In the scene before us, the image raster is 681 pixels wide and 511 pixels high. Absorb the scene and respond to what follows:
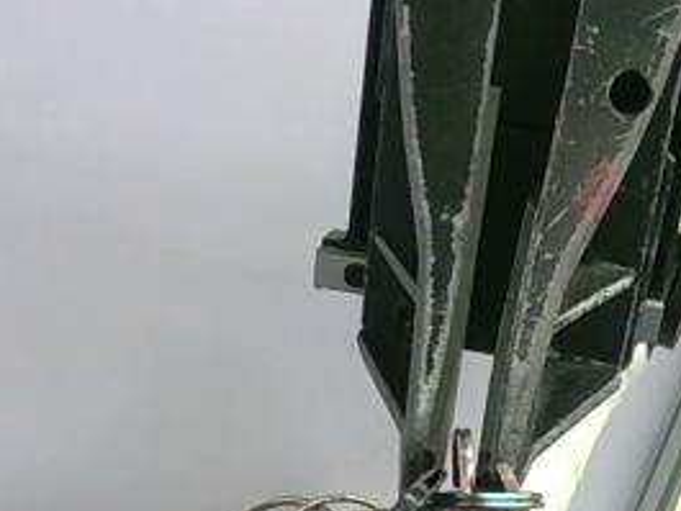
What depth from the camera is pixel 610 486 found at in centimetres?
88.3

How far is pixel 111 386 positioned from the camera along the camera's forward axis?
2.655 feet

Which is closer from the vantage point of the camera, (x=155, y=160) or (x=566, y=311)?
(x=566, y=311)

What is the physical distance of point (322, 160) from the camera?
0.770 m

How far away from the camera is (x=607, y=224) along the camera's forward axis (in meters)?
0.203

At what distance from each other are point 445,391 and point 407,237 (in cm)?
4.7

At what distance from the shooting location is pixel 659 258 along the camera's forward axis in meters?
0.215

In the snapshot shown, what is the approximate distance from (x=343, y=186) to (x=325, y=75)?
0.267ft

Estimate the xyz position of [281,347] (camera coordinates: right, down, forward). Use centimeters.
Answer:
(-4.6, 7.5, 81.1)

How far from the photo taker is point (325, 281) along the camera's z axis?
0.237m

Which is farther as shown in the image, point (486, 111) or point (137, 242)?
point (137, 242)

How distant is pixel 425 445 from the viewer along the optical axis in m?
0.162

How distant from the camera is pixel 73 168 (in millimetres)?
759

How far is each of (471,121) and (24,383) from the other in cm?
68.7

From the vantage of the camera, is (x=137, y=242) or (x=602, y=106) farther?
(x=137, y=242)

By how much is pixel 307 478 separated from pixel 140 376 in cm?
16.3

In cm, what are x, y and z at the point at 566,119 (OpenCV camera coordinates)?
(4.0, -2.4, 17.9)

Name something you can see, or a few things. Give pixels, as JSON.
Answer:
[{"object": "keyring", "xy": [497, 499]}]
